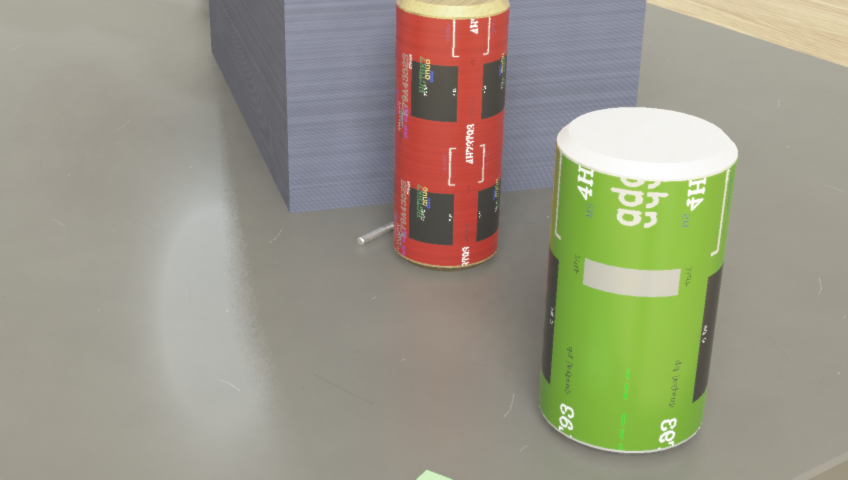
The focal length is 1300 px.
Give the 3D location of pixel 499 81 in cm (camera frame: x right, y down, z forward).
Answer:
(3.5, -7.4, 61.3)

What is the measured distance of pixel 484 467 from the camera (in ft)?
1.630

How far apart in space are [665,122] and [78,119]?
18.14 inches

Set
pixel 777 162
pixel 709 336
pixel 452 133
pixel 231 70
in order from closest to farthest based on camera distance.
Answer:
pixel 709 336 < pixel 452 133 < pixel 777 162 < pixel 231 70

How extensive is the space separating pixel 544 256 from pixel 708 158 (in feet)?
0.693

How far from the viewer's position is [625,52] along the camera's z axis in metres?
0.722

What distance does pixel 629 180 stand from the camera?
17.85 inches

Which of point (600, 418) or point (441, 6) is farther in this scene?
point (441, 6)

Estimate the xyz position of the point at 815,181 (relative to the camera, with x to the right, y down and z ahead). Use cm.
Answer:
(22.8, -3.4, 76.1)

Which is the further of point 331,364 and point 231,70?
point 231,70

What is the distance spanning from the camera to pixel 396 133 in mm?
631

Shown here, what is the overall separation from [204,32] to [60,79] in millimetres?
144

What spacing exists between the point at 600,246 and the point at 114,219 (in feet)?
1.052

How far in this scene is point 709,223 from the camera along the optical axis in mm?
466

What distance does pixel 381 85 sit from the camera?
689mm

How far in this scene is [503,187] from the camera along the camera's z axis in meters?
0.736

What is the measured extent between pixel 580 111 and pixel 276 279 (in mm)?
207

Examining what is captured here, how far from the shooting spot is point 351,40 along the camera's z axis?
0.674 meters

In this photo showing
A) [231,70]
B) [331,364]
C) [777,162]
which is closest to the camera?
[331,364]

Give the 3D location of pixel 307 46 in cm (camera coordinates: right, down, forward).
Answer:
(-6.0, -9.9, 66.9)

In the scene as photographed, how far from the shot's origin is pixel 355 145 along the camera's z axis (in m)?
0.699

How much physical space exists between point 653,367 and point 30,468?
236 mm

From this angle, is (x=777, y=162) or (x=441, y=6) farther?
(x=777, y=162)
